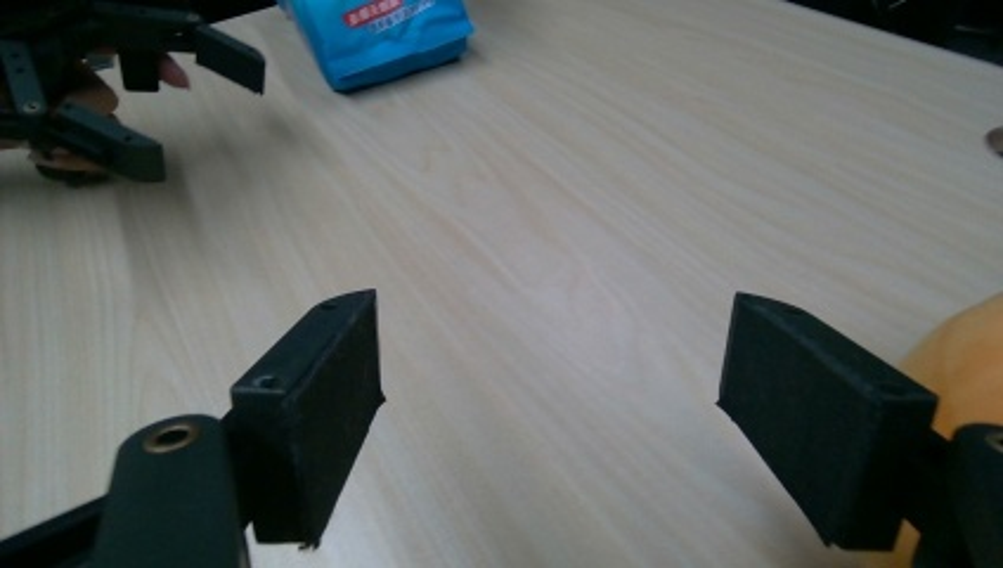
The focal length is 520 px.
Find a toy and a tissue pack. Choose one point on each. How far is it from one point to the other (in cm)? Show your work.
Toy: pixel (963, 356), depth ≈ 12.6 cm
Tissue pack: pixel (386, 36), depth ≈ 36.2 cm
Offset across the image ≈ 27.4 cm
Depth offset = 36.2 - 12.6 = 23.6 cm
Distance = √(offset across the image² + depth offset²) = √(27.4² + 23.6²) = 36.2 cm
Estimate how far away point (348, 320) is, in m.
0.086
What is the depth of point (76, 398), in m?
0.217
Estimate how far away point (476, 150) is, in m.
0.321
